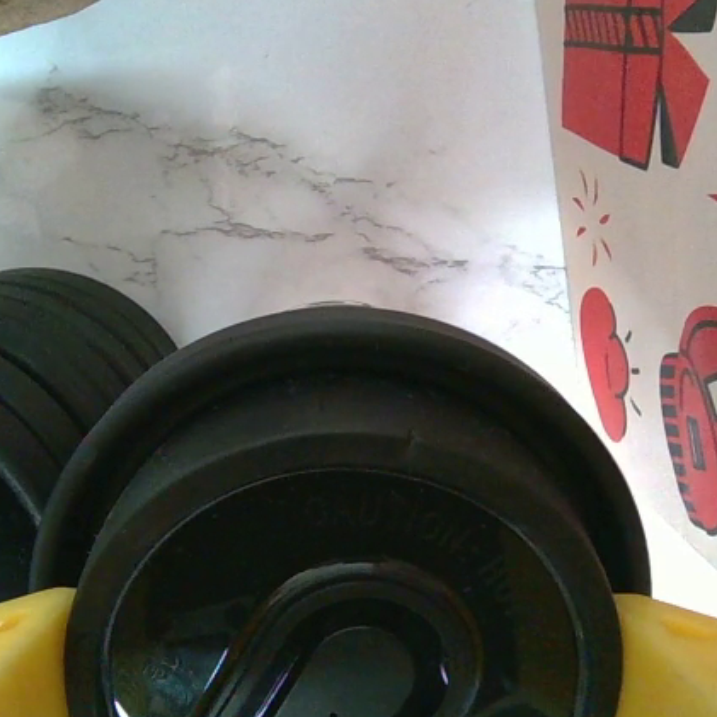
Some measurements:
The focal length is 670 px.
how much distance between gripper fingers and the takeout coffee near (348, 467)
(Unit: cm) roughly 3.3 cm
